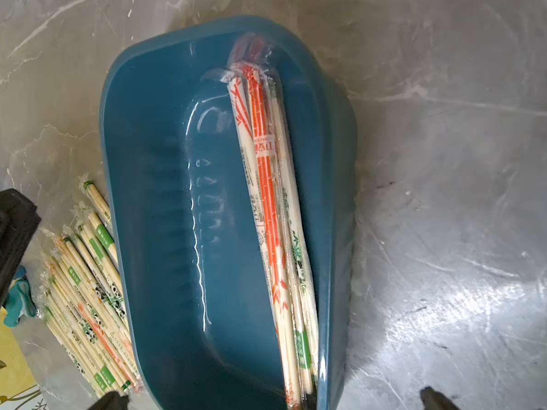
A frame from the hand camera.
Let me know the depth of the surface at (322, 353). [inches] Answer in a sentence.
The picture puts the surface at (322, 353) at a depth of 5.5 in.

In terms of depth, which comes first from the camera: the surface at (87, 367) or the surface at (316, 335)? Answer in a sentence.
Of the surface at (87, 367) and the surface at (316, 335), the one in front from the camera's view is the surface at (316, 335).

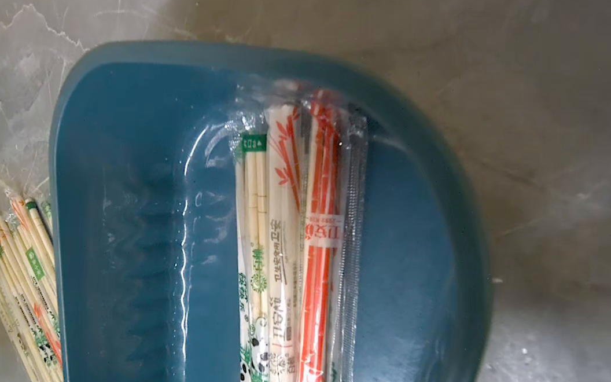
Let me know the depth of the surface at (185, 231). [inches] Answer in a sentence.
The picture puts the surface at (185, 231) at a depth of 7.9 in.

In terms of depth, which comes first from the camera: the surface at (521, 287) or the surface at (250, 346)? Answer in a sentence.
Of the surface at (521, 287) and the surface at (250, 346), the one in front from the camera's view is the surface at (521, 287).

